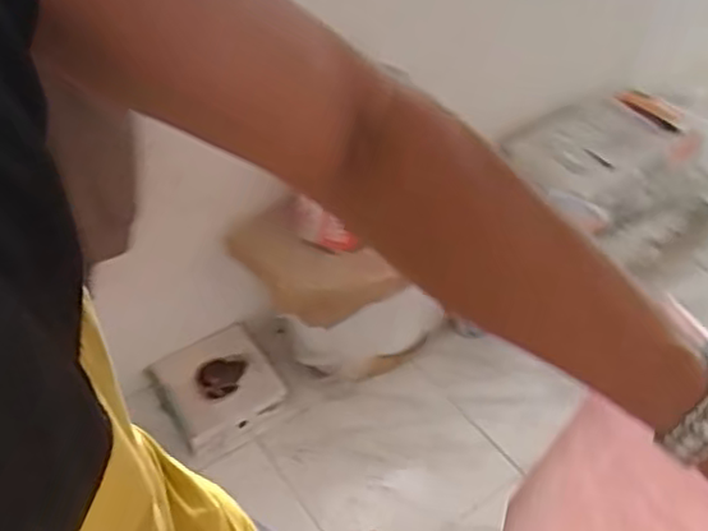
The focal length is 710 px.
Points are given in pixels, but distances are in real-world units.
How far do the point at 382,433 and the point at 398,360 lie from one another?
208mm

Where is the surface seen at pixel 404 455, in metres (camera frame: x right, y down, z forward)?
(0.108, 0.407, 1.534)

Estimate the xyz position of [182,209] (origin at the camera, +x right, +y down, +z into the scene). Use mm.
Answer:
(-325, -105, 1351)

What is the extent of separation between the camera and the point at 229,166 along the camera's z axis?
49.77 inches

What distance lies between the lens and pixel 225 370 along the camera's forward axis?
162.9cm

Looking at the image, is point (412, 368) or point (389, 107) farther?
point (412, 368)

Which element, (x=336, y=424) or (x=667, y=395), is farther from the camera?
(x=336, y=424)

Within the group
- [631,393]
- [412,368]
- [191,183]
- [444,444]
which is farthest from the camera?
[412,368]

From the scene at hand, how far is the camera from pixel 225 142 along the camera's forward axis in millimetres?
326

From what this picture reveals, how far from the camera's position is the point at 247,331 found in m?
1.766

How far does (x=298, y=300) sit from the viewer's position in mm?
1402

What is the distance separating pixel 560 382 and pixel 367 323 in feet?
1.545

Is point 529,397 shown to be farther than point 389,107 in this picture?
Yes

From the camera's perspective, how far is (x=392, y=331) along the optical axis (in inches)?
59.41

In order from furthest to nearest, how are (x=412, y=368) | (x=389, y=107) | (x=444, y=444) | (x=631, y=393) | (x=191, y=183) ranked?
1. (x=412, y=368)
2. (x=444, y=444)
3. (x=191, y=183)
4. (x=631, y=393)
5. (x=389, y=107)

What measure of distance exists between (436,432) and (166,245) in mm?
703

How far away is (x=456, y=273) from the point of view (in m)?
0.356

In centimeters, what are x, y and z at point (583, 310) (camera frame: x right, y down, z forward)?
(11.0, 2.2, 34.1)

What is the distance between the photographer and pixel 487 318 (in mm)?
369

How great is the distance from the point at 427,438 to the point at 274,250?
53.6cm

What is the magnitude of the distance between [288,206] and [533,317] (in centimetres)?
118.2

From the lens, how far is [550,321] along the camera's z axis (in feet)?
1.153

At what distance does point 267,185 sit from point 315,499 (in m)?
0.645
